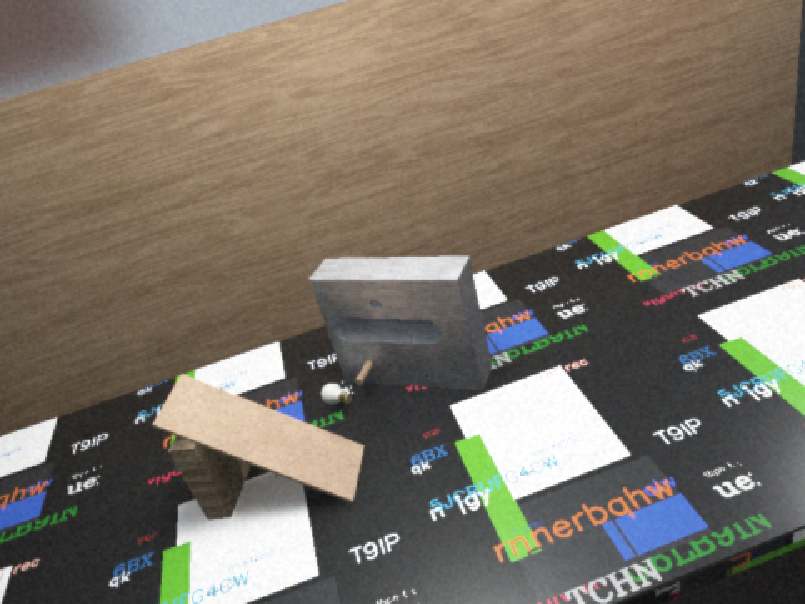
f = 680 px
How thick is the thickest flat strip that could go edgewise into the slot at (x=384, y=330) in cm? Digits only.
4

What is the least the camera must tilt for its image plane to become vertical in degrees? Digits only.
32

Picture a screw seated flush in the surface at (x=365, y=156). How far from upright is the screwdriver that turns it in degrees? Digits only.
90

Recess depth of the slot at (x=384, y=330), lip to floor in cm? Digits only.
4

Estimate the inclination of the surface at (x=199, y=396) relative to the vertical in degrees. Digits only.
52

